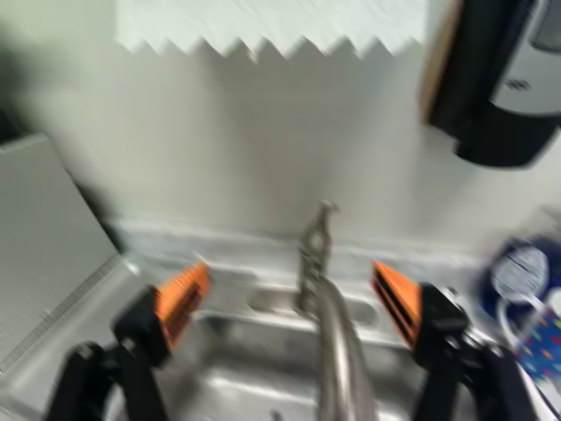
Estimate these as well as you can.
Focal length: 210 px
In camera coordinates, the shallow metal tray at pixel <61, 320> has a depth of 15.5 inches.
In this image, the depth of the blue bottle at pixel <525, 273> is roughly 12.5 inches.
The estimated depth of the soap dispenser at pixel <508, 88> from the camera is 7.7 inches.
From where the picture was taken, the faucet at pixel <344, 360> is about 7.0 inches away.
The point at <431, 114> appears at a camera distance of 11.4 inches.
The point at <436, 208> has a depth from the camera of 14.8 inches.
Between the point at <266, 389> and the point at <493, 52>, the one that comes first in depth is the point at <493, 52>.
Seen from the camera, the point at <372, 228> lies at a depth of 16.8 inches.
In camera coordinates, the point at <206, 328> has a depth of 17.1 inches.
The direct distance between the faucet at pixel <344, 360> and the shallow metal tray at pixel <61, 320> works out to 21.1 inches.
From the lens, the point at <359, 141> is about 13.2 inches away.
